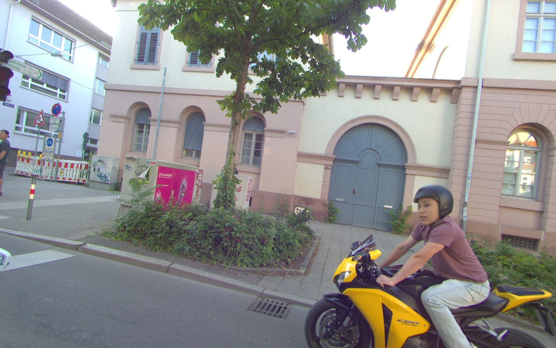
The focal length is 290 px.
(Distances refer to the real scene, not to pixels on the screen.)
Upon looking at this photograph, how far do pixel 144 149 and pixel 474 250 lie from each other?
44.7 feet

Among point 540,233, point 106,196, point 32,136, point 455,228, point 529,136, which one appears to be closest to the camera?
point 455,228

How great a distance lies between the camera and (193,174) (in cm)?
773

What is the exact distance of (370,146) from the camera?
11.1m

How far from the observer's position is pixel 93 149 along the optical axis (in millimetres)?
26057

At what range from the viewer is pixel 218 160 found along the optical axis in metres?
11.8

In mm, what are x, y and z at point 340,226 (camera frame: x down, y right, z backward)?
(1592, 2298, -10667)

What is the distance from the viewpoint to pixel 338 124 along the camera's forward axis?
1115 centimetres

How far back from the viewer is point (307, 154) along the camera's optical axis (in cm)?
1127

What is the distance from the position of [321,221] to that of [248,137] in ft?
15.1

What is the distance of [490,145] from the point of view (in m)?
9.57

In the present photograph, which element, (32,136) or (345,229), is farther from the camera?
(32,136)

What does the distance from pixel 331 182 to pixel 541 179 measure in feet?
22.5

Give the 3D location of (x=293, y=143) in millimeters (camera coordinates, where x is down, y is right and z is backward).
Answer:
(-1418, 545, -11079)

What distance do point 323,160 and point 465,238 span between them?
29.6 feet

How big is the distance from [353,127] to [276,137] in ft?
9.89

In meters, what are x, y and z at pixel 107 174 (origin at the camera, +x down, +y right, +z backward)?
(-0.31, -7.44, -12.39)

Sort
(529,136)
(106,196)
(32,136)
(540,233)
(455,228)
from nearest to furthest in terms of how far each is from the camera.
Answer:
(455,228) < (540,233) < (106,196) < (529,136) < (32,136)

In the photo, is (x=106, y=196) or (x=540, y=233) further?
(x=106, y=196)

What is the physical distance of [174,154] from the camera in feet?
40.4

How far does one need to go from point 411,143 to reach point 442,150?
3.44 feet

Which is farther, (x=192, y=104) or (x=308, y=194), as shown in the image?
(x=192, y=104)

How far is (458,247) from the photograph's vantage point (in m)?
2.26
